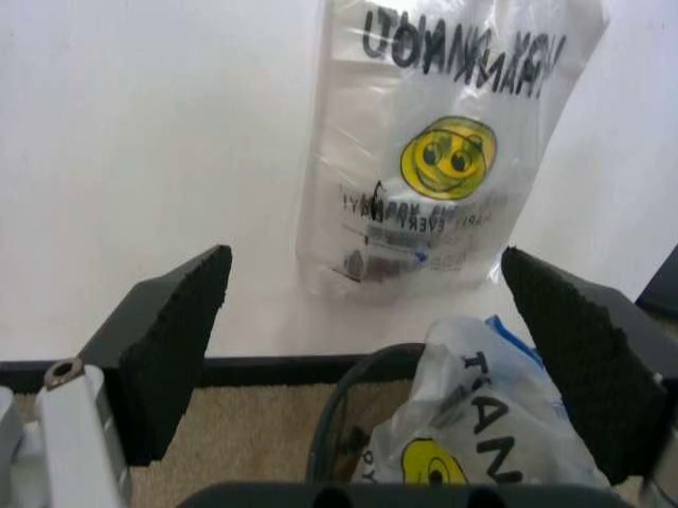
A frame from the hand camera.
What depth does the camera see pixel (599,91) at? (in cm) 43.7 cm
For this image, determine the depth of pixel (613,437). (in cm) 7.9 cm
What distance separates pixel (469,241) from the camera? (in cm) 48.8 cm
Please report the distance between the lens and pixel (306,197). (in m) 0.423 m
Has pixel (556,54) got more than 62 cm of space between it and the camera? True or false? false
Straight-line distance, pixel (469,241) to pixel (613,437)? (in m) 0.430 m
